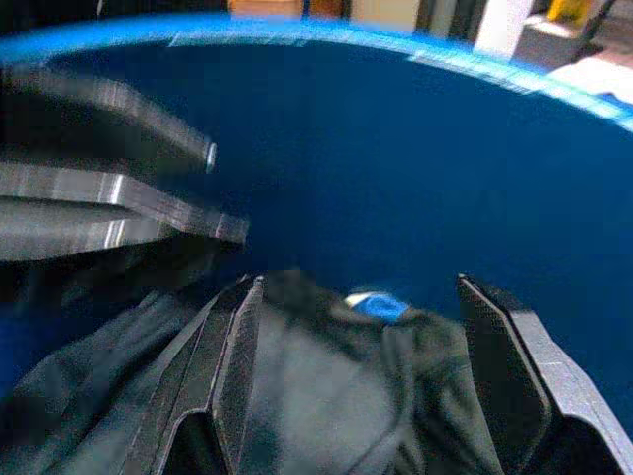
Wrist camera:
Operator: How far from the camera would you say the surface at column 175, row 450 is?
1) 6.5 cm
2) 12.6 cm
Robot: 1
Operator: How far back from the lens is the surface at column 115, row 43?
1) 16.1 cm
2) 8.8 cm
3) 2.6 cm
4) 4.8 cm
Robot: 1
Operator: From the camera's point of view, is the surface at column 400, row 332 or the surface at column 471, row 300 farther away?
1) the surface at column 400, row 332
2) the surface at column 471, row 300
Robot: 1
Operator: Estimate the distance between the camera and the surface at column 473, row 343.
1) 10.2 cm
2) 17.4 cm
Robot: 1
Operator: Which is farther from the spot the photo was taken from, the surface at column 91, row 65 or the surface at column 135, row 105?
1) the surface at column 135, row 105
2) the surface at column 91, row 65
Robot: 2
Operator: Distance from the surface at column 400, row 332 to the surface at column 91, row 65?
1) 20.9 cm
2) 10.5 cm
3) 5.3 cm
4) 41.3 cm
Robot: 1
Operator: I'd like to know the distance between the surface at column 115, row 43 and the surface at column 473, row 343.
1) 34.7 cm
2) 17.0 cm
Robot: 2
Operator: Give the 3D distance separating the surface at column 175, row 450 and the surface at column 135, row 105.
1) 7.7 cm
2) 4.2 cm
Robot: 1
